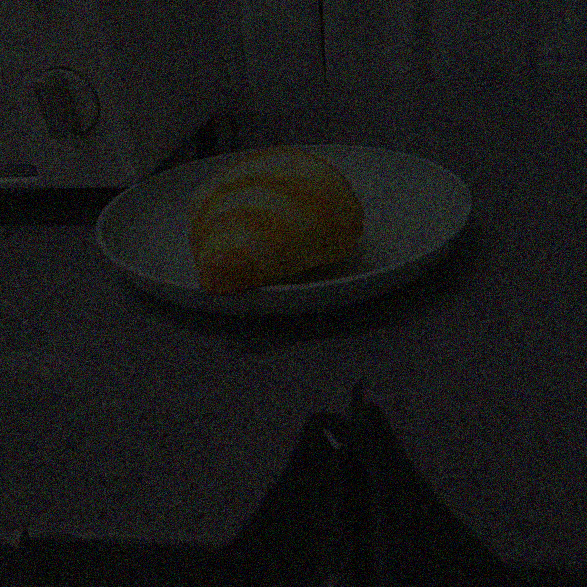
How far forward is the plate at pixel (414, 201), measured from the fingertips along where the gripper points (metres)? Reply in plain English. The gripper's remaining advance to be level with the plate at pixel (414, 201) is 0.266 m.
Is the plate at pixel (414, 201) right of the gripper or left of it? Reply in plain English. From the hand's current position, the plate at pixel (414, 201) is to the right.
